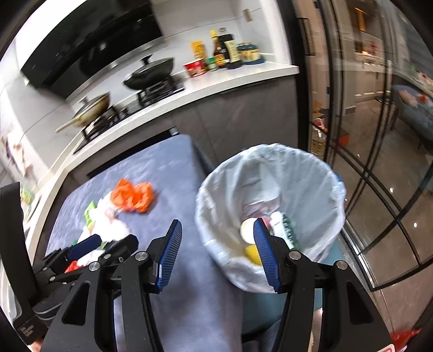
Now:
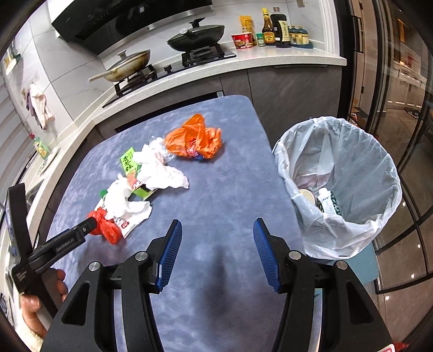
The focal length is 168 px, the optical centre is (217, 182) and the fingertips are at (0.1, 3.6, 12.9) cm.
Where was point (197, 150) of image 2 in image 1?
[132, 206]
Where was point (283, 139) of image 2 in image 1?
[206, 183]
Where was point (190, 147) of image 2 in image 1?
[127, 203]
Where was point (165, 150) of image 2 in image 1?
[113, 205]
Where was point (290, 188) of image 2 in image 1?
[203, 236]
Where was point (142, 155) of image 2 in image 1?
[95, 212]
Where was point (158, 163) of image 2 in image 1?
[106, 219]
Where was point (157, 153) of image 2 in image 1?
[108, 209]
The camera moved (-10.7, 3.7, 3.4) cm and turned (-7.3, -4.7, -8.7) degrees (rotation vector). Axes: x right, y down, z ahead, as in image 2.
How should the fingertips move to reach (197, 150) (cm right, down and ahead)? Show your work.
Same point in image 1: (132, 206)
Lens distortion: too large to triangulate
Depth by eye ~ 25.8 cm
Right of the camera = (x - centre x) * depth / focal length = (197 - 217) * 25.8 / 168 = -3.1 cm
Down from the camera = (y - centre y) * depth / focal length = (150 - 182) * 25.8 / 168 = -4.9 cm
Offset = (right, down, depth) - fingertips = (-3.1, -4.9, 25.8) - (0.1, 3.6, 12.9) = (-3.2, -8.5, 12.9) cm
If I closed now, would that point be between the fingertips? no
